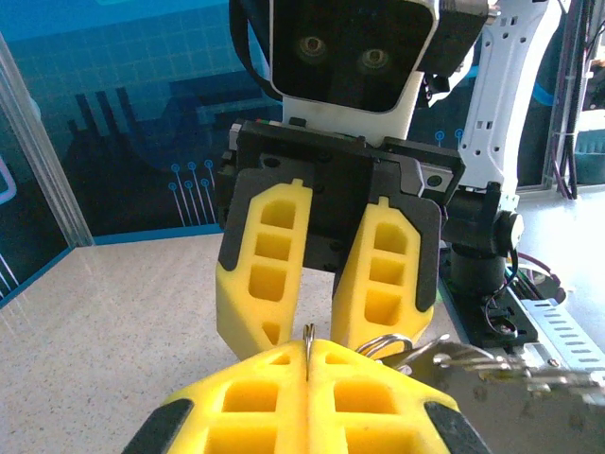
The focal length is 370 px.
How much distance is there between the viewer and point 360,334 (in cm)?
10.7

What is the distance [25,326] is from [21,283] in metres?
0.20

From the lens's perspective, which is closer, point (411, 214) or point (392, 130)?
point (411, 214)

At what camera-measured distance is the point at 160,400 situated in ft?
1.29

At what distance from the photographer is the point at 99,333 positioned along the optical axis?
514 mm

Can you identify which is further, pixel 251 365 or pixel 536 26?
pixel 536 26

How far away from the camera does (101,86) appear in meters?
0.70

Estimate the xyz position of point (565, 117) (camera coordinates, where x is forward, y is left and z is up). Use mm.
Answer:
(644, -466, 192)

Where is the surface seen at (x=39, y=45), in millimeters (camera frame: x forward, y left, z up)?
(676, 488, 335)

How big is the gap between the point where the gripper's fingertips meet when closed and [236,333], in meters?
0.03

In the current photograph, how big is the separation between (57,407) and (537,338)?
532 millimetres

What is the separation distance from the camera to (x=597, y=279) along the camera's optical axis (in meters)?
0.47

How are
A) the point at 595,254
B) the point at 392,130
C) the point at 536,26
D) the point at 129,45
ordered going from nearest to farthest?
1. the point at 392,130
2. the point at 536,26
3. the point at 595,254
4. the point at 129,45

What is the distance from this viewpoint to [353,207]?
0.15 m

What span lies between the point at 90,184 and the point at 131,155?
128mm

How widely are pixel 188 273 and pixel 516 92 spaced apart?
1.738 ft

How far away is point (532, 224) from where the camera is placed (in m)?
0.61

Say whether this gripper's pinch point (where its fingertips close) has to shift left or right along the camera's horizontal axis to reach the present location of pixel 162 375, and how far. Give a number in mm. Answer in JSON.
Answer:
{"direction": "left", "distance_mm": 165}

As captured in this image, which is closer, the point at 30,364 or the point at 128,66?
the point at 30,364

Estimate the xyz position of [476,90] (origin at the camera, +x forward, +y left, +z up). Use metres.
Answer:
(0.394, -0.189, 0.147)

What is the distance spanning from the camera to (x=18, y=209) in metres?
0.71

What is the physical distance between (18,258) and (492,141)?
2.717ft

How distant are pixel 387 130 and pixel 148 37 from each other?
0.67 metres

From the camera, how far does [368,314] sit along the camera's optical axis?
4.65 inches

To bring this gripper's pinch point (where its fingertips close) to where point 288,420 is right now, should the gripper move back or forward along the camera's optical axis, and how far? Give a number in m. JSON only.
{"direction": "back", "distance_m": 0.034}

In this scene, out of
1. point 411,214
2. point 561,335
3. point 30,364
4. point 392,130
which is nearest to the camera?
point 411,214

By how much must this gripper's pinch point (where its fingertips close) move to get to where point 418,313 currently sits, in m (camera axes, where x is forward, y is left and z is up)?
(0.019, -0.034, 0.008)
